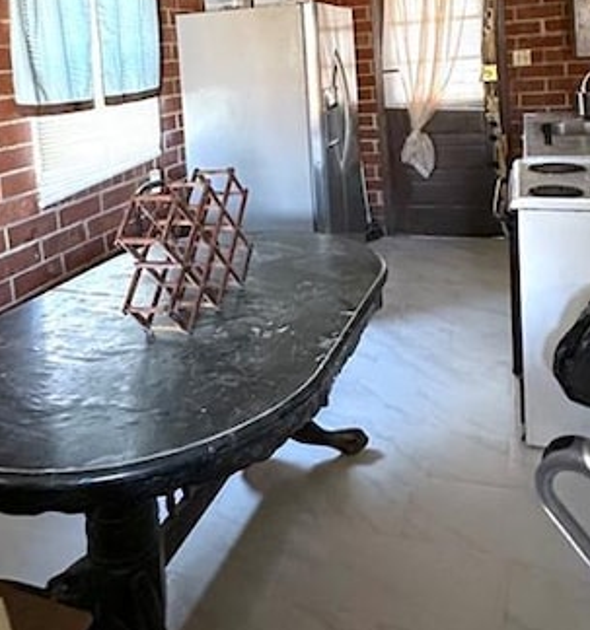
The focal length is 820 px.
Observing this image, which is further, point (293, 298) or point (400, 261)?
point (400, 261)

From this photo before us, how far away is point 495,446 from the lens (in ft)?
9.26

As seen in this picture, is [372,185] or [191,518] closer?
[191,518]

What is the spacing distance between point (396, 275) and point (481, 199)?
1.11 m

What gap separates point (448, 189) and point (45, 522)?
3.84 meters

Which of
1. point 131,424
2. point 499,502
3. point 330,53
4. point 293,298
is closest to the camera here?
point 131,424

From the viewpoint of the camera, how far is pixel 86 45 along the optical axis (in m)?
3.39

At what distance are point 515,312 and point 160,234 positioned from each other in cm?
178

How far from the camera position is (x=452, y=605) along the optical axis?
2.06 meters

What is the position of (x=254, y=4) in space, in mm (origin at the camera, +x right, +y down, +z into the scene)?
(-228, -1733, 4465)

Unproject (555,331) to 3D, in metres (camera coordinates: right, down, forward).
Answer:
(0.82, 0.05, 2.61)

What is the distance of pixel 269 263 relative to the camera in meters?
2.39

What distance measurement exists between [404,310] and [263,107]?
1305 millimetres

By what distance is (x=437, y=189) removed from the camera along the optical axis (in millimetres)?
5603

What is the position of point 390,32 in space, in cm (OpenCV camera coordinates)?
(64, -190, 539)

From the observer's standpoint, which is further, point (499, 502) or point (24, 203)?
point (24, 203)

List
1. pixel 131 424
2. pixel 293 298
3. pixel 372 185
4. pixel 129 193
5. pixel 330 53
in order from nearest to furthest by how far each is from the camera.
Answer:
pixel 131 424
pixel 293 298
pixel 129 193
pixel 330 53
pixel 372 185

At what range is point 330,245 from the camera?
8.31 ft

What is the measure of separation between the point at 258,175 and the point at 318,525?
2437 millimetres

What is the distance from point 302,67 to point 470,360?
1798mm

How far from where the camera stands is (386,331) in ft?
13.0

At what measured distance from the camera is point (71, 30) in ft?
10.7

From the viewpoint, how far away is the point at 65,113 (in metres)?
3.28
